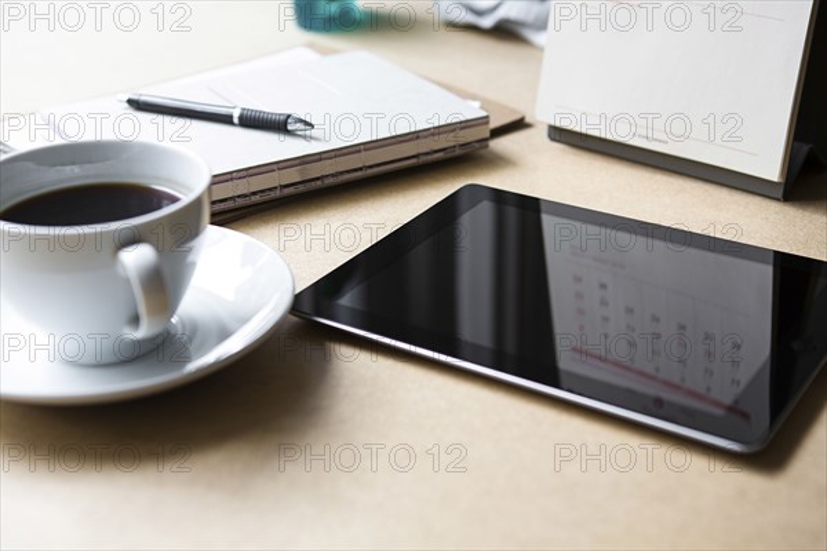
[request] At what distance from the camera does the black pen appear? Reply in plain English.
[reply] Approximately 1070 millimetres.
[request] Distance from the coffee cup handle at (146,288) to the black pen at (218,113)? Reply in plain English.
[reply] Around 310 millimetres, point to point.
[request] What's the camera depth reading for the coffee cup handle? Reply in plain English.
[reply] It's roughly 780 millimetres from the lens.
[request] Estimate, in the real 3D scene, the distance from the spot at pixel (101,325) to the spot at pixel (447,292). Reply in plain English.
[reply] Estimated: 197 millimetres.
